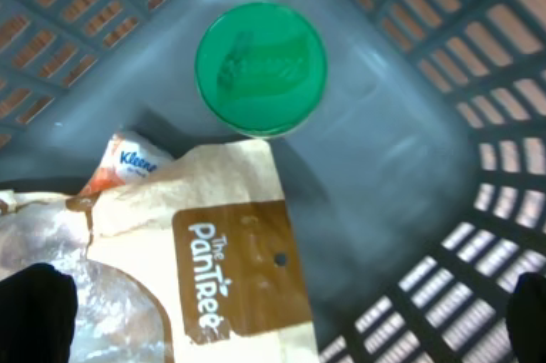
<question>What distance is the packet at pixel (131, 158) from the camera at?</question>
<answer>11.1 inches.</answer>
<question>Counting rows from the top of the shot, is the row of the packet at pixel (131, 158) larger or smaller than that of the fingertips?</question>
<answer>Smaller.</answer>
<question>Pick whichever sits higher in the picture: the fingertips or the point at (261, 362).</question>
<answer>The fingertips.</answer>
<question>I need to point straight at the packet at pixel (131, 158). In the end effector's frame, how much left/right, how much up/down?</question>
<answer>Left: 3.7 inches, down: 2.6 inches.</answer>
